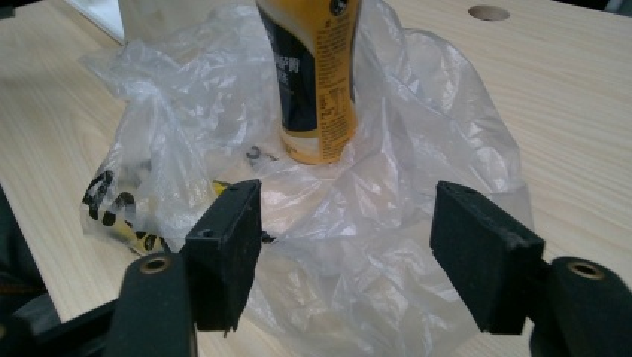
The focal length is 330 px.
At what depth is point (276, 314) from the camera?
0.569 feet

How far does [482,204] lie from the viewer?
3.28 inches

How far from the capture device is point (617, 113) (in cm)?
26.6

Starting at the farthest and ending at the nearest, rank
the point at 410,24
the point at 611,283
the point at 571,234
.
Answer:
the point at 410,24
the point at 571,234
the point at 611,283

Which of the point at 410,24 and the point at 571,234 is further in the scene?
the point at 410,24

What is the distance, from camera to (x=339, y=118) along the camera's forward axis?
215 mm

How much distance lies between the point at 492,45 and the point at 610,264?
0.840ft

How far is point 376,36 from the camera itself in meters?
0.23

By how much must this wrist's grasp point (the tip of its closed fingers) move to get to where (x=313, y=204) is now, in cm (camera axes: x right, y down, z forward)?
(-1.0, 1.1, 10.3)

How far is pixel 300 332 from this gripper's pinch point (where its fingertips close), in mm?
93

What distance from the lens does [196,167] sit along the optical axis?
0.19m

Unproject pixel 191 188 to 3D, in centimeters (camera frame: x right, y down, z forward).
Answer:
(-6.9, 0.5, 18.0)

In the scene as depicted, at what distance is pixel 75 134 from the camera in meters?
0.29

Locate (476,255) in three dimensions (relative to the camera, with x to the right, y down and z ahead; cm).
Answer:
(3.9, 1.8, 7.8)

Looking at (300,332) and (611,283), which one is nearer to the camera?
(611,283)

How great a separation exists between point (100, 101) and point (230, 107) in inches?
6.36

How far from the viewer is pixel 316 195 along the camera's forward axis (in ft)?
0.72

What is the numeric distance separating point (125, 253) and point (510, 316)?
0.692ft

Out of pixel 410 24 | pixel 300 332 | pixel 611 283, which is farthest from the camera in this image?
pixel 410 24

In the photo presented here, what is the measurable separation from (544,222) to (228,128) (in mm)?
227

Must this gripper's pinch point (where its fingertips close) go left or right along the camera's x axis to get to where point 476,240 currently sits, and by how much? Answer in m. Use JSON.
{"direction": "right", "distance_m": 0.030}

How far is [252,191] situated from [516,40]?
0.39 metres

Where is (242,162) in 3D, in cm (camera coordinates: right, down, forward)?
(-5.5, -1.2, 24.5)

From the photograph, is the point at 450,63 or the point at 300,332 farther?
the point at 450,63

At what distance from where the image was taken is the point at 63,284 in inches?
7.57

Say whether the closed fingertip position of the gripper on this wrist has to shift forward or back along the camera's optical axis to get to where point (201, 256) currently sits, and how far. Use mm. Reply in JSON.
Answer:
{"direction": "back", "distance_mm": 46}

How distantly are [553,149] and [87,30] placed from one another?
21.62 inches
